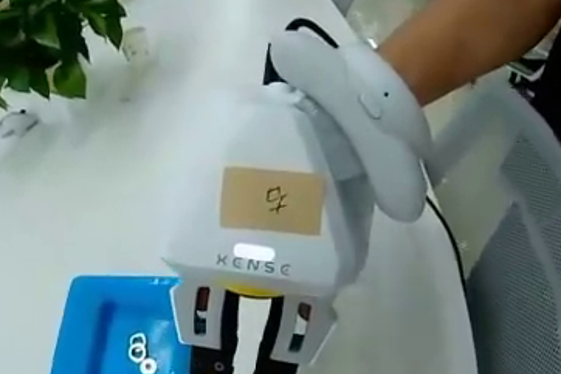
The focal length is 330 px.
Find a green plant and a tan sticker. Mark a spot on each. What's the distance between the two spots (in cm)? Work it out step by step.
Green plant: at (47, 34), depth ≈ 33.9 cm
Tan sticker: at (259, 197), depth ≈ 8.2 cm
Difference in the image plane ≈ 38.9 cm
Depth difference = 33.9 - 8.2 = 25.7 cm
Distance = √(difference in the image plane² + depth difference²) = √(38.9² + 25.7²) = 46.6 cm
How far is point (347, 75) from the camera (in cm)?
7.1
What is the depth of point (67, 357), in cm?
25.8
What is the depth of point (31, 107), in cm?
54.6
